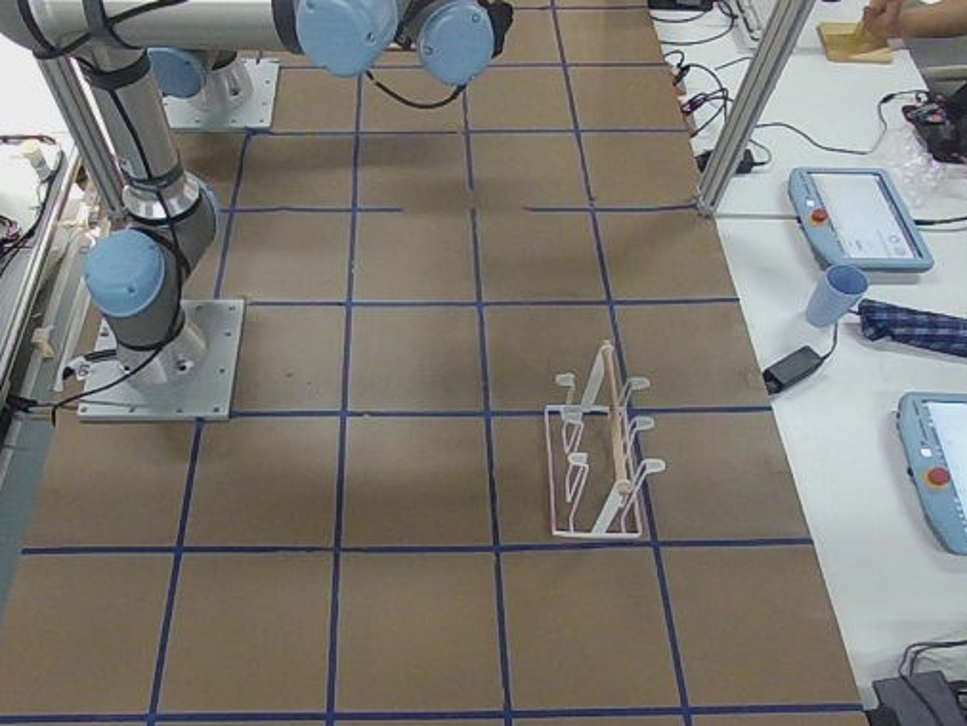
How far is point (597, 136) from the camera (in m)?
1.531
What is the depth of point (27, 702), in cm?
95.6
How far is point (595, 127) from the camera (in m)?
1.557
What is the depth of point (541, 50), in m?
1.696
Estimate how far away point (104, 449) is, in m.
1.149
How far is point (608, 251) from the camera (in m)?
1.363
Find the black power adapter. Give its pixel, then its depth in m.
(780, 373), 1.285 m
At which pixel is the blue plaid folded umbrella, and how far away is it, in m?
(880, 320), 1.331 m
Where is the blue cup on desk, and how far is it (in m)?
(839, 287), 1.304 m
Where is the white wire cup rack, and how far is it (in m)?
(595, 472), 1.118 m
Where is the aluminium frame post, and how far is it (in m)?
(778, 42), 1.106 m
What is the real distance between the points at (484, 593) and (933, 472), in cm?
77.8
